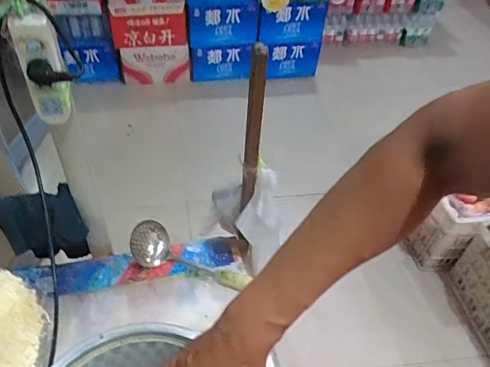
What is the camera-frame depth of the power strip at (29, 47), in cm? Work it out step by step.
Edges: (27, 14), (59, 124)
Real size across the view ≈ 17.4 cm
Size in pixels = sqrt((59 - 27)^2 + (124 - 14)^2) = 115 px
Focal length ≈ 420 px
Distance from the camera = focal length * real size / size in pixels = 420 * 17.4 / 115 = 63.5 cm
